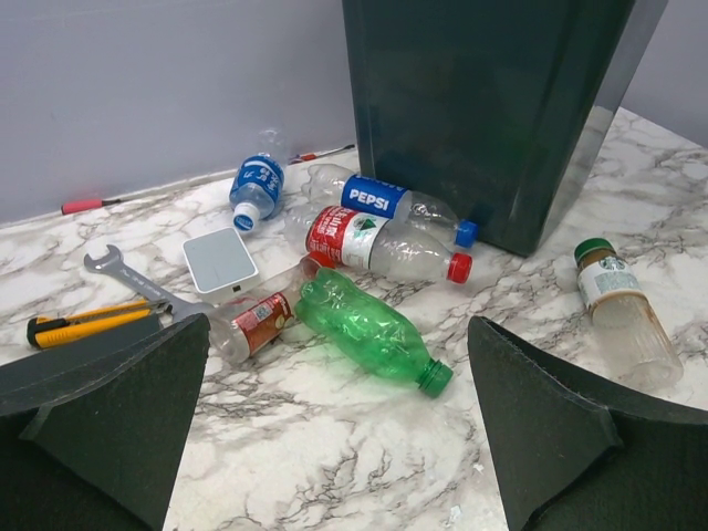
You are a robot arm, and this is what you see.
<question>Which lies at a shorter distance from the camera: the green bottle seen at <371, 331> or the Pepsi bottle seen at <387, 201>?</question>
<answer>The green bottle.</answer>
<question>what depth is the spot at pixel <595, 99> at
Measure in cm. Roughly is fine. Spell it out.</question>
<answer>Thirty-seven centimetres.</answer>
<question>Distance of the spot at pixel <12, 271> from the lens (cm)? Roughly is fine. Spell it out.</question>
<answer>Fifty-four centimetres.</answer>
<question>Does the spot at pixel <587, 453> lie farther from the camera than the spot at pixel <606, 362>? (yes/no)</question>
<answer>No.</answer>
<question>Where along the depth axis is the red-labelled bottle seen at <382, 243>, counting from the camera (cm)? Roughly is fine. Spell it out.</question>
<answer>Forty-eight centimetres.</answer>
